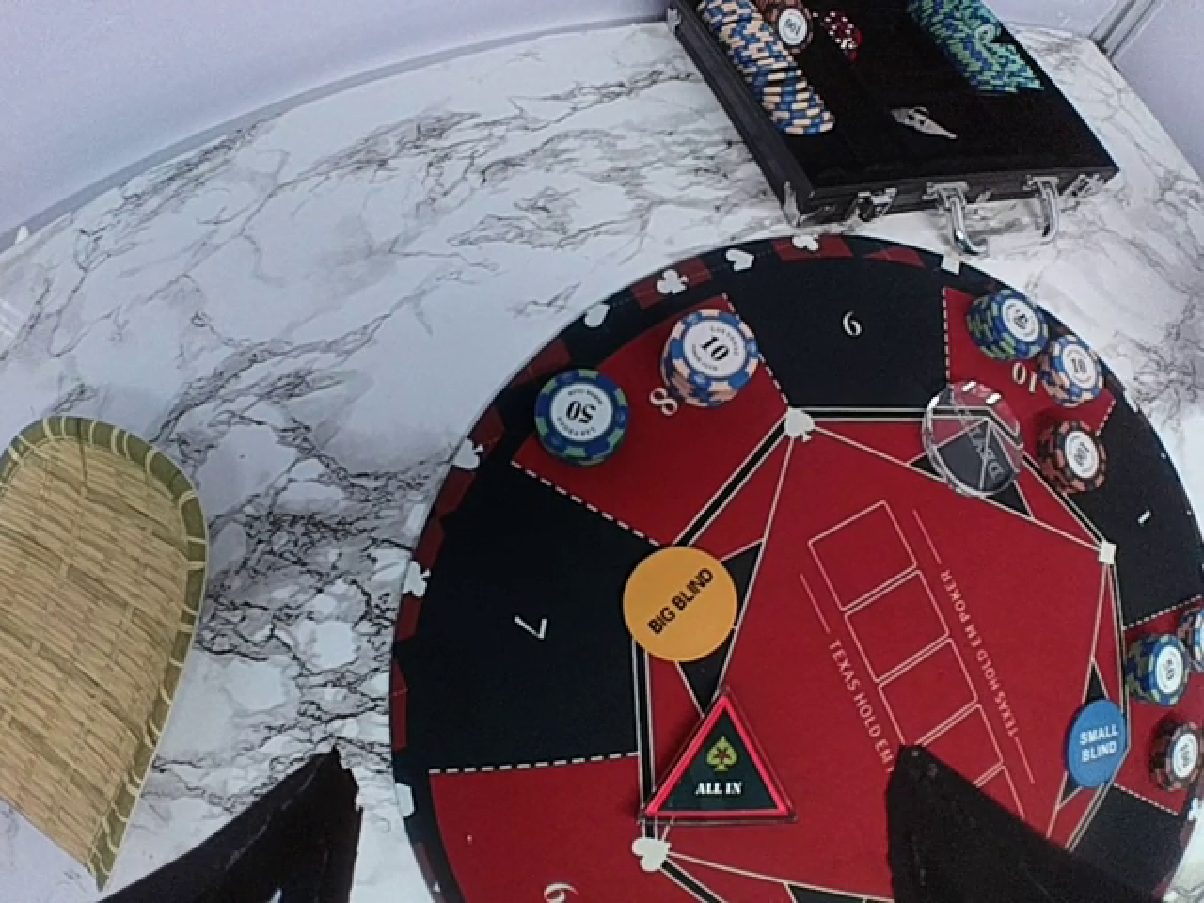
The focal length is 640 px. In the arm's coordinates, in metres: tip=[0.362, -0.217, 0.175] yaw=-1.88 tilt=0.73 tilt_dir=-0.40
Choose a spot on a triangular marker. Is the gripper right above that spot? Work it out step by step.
Triangular marker: pixel (721, 781)
Where the gripper would land: (590, 709)
Gap right in the image: about 0.054 m
Gap up in the image: about -0.033 m
Image right, in the arm's axes = (cos(yaw), sin(yaw)) = (cos(-1.88), sin(-1.88)) = (-0.304, -0.953)
Image up, in the arm's axes = (-sin(yaw), cos(yaw)) = (0.953, -0.304)
Move = gap right * image right + gap up * image up = 0.054 * (-0.304, -0.953) + (-0.033) * (0.953, -0.304) = (-0.048, -0.041) m
Target = tip + move = (0.362, -0.217) + (-0.048, -0.041) = (0.314, -0.258) m
Distance to move = sqrt((-0.048)^2 + (-0.041)^2) = 0.063 m
Lined up (within 0.02 m)? 0.063 >= 0.02, so no
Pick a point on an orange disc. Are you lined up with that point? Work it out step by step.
Orange disc: pixel (680, 593)
Where the gripper would land: (590, 709)
Gap right in the image: about 0.038 m
Gap up in the image: about 0.048 m
Image right, in the arm's axes = (cos(yaw), sin(yaw)) = (cos(-1.88), sin(-1.88)) = (-0.304, -0.953)
Image up, in the arm's axes = (-sin(yaw), cos(yaw)) = (0.953, -0.304)
Move = gap right * image right + gap up * image up = 0.038 * (-0.304, -0.953) + 0.048 * (0.953, -0.304) = (0.034, -0.051) m
Target = tip + move = (0.362, -0.217) + (0.034, -0.051) = (0.396, -0.268) m
Distance to move = sqrt(0.034^2 + (-0.051)^2) = 0.061 m
Lined up (within 0.02 m)? 0.061 >= 0.02, so no
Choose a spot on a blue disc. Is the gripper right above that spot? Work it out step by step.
Blue disc: pixel (1097, 744)
Where the gripper would land: (590, 709)
Gap right in the image: about 0.267 m
Gap up in the image: about -0.049 m
Image right, in the arm's axes = (cos(yaw), sin(yaw)) = (cos(-1.88), sin(-1.88)) = (-0.304, -0.953)
Image up, in the arm's axes = (-sin(yaw), cos(yaw)) = (0.953, -0.304)
Move = gap right * image right + gap up * image up = 0.267 * (-0.304, -0.953) + (-0.049) * (0.953, -0.304) = (-0.128, -0.240) m
Target = tip + move = (0.362, -0.217) + (-0.128, -0.240) = (0.234, -0.457) m
Distance to move = sqrt((-0.128)^2 + (-0.240)^2) = 0.272 m
Lined up (within 0.02 m)? 0.272 >= 0.02, so no
